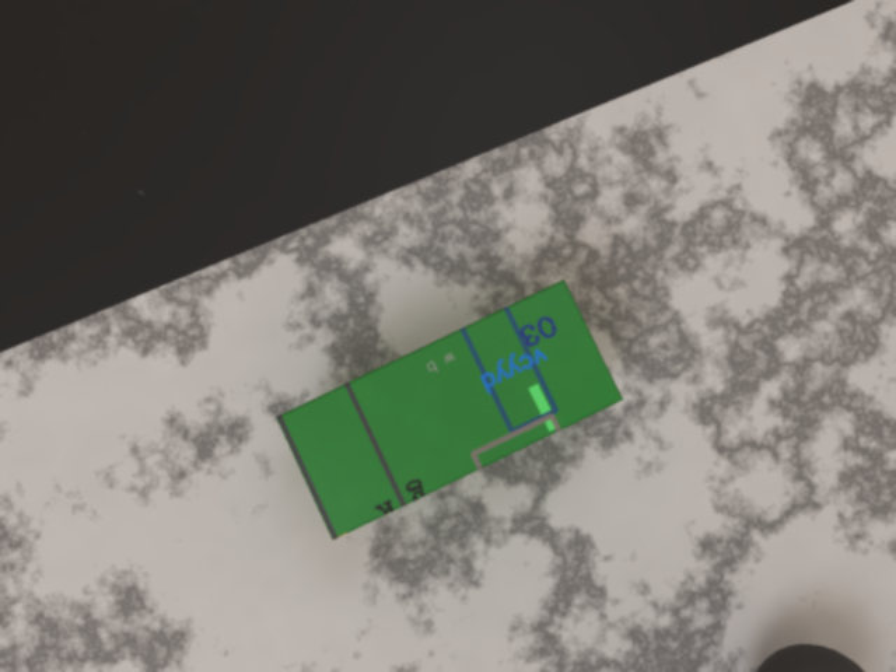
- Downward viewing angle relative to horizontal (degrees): 86
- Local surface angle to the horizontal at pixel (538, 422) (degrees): 0
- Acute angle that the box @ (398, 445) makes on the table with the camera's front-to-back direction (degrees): 66
